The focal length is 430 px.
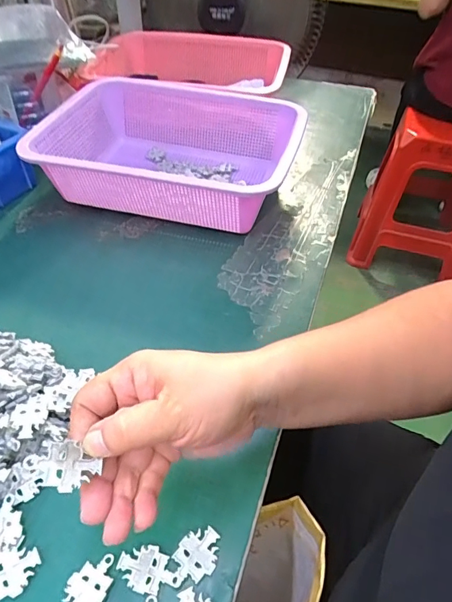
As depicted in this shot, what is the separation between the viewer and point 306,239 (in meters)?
0.492

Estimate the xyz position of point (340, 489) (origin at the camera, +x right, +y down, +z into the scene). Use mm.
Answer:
(117, 192, 437)

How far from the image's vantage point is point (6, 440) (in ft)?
0.959

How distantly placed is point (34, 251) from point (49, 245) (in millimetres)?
17

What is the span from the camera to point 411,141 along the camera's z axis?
1280 millimetres

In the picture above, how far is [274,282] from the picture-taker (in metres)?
0.444

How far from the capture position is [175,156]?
1.965ft

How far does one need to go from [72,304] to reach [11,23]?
0.472 m

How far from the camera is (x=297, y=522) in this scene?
43.8cm

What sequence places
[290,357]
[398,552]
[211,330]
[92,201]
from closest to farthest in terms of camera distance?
[398,552] → [290,357] → [211,330] → [92,201]

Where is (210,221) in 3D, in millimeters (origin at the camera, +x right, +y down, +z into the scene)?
(-18, -90, 486)

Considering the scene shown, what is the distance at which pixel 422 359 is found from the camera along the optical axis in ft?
0.953

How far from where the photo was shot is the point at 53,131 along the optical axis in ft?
1.700

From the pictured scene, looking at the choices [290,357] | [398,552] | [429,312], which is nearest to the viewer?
[398,552]

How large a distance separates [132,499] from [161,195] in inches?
12.14

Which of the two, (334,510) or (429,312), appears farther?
(334,510)

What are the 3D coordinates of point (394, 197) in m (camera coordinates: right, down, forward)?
(0.556, -0.341, 1.418)

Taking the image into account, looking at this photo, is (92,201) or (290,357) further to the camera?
(92,201)

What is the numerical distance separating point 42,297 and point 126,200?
0.143 meters

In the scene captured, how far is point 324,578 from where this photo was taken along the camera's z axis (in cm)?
38.0

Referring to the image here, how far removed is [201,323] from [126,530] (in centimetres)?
21.1

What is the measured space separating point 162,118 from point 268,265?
280mm
